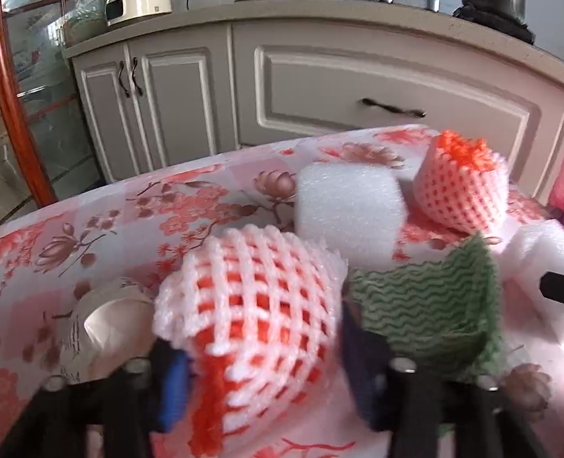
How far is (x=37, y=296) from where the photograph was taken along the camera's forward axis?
0.565ft

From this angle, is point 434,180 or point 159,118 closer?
point 434,180

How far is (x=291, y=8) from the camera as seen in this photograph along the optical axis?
0.47 m

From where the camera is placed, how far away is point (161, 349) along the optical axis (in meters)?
0.09

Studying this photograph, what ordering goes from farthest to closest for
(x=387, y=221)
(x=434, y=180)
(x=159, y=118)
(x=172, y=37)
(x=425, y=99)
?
1. (x=159, y=118)
2. (x=172, y=37)
3. (x=425, y=99)
4. (x=434, y=180)
5. (x=387, y=221)

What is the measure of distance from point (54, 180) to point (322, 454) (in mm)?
1511

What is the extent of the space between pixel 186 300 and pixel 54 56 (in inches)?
58.06

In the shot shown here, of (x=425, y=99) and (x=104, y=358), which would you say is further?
(x=425, y=99)

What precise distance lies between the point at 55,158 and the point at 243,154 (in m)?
1.27

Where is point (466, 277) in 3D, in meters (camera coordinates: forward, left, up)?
(0.157, -0.116, -0.030)

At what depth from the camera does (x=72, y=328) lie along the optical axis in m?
0.11

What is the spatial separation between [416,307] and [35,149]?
141.5cm

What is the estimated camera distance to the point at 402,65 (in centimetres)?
47.7

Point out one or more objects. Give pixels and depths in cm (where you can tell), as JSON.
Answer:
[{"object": "tape roll", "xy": [104, 328], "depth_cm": 10.2}, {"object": "foam net", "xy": [247, 304]}]

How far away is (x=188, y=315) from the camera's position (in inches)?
3.46

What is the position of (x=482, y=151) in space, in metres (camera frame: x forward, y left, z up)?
(0.210, -0.175, 0.069)

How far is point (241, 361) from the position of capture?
0.08 meters

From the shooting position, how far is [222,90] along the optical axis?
681 millimetres
